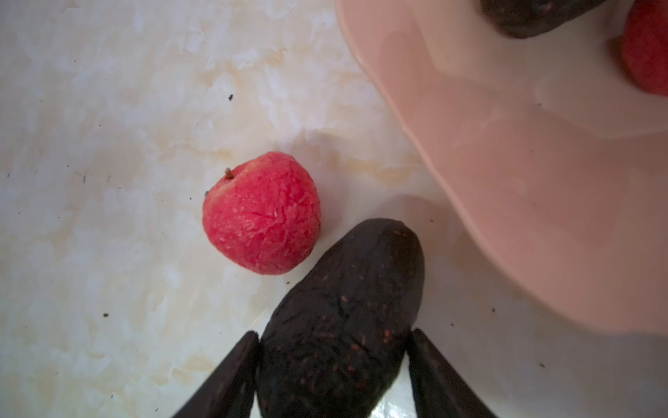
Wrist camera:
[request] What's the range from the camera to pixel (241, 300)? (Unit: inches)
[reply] 6in
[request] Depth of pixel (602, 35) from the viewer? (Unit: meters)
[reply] 0.11m
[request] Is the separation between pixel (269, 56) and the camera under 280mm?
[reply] Yes
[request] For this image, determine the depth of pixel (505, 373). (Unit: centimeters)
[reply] 11cm
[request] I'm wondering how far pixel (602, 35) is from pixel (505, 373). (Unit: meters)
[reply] 0.15m
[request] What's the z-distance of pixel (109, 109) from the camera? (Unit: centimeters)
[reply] 19cm
